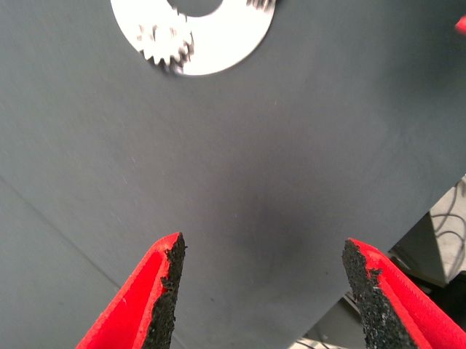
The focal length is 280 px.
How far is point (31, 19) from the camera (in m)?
0.228
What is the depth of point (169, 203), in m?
0.246
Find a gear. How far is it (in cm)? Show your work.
Pixel: (165, 38)
Edge pixels: (144, 52), (191, 31)
Apparent span = √((191 − 144)² + (52 − 31)²) = 51 px
True span ≈ 4.3 cm
Distance = focal length × true span / apparent span = 280 × 4.3 / 51 = 23.6 cm
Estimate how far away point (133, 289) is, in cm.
6.9
